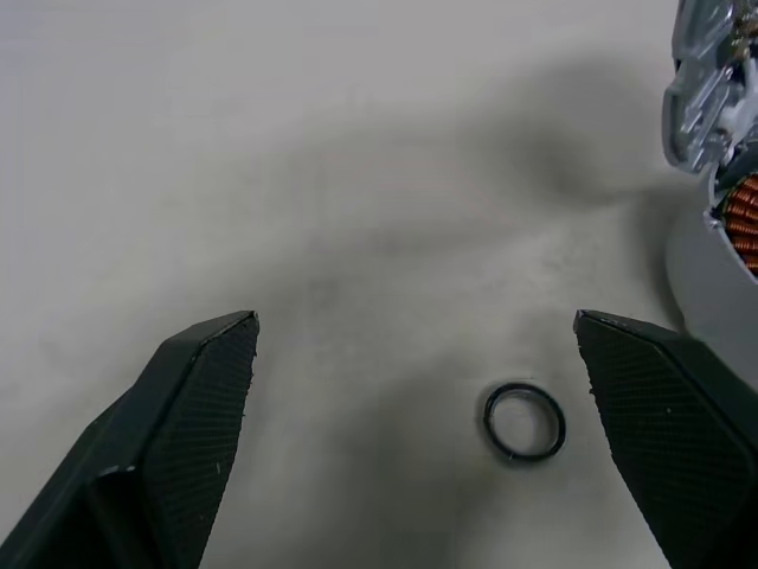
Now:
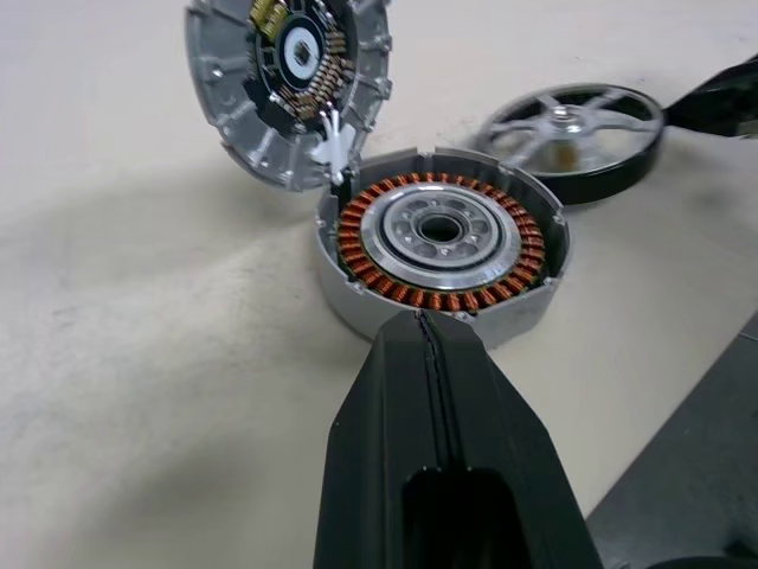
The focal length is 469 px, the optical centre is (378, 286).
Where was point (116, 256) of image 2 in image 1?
[383, 215]
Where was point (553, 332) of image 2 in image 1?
out of view
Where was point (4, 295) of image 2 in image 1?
[256, 246]
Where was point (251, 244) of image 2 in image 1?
[555, 225]
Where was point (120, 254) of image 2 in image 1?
[387, 212]
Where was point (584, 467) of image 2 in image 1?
out of view
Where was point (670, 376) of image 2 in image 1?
out of view
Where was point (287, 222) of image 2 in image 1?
[598, 199]
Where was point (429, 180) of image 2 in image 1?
out of view
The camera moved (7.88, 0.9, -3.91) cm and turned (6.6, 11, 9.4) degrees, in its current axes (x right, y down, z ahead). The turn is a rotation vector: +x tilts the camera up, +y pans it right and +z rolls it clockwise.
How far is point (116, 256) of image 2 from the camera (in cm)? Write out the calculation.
In image 1: (383, 215)
Lens distortion: small
Without the rotation = (383, 215) rotated by (-6.6, -11, -9.4) degrees = (285, 276)
Shift in x = 285 - 116 = 169 px
Pixels from centre = 285 - 378 = -93 px
Depth = (focal length * move right - pixels from centre * move ahead) / shift = (469 * 7.88 - (-93) * (-3.91)) / 169 = (3695.72 - 363.63) / 169 = 3332.09 / 169 = 19.7 cm
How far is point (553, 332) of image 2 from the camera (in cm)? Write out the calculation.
In image 1: out of view, so can't triangulate
Estimated depth ~ 17.0 cm
